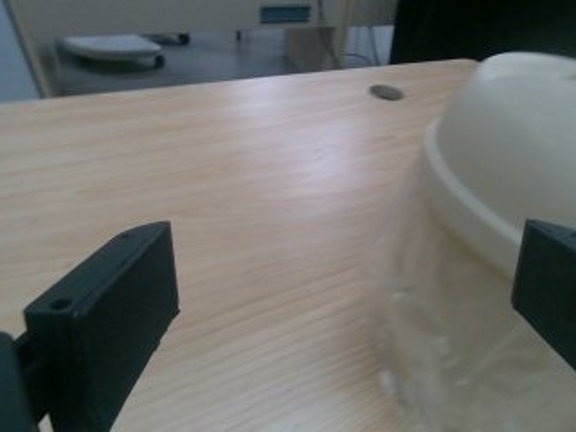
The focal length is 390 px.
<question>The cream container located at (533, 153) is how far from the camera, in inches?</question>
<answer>5.0 inches</answer>
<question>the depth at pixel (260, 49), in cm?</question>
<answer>217.2 centimetres</answer>
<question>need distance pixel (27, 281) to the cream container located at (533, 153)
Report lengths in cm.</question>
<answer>29.6 centimetres</answer>
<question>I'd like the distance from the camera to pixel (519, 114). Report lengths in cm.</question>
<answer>13.4 centimetres</answer>
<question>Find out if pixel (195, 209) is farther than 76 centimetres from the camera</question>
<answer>no</answer>
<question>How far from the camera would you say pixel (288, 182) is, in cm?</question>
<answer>36.6 centimetres</answer>
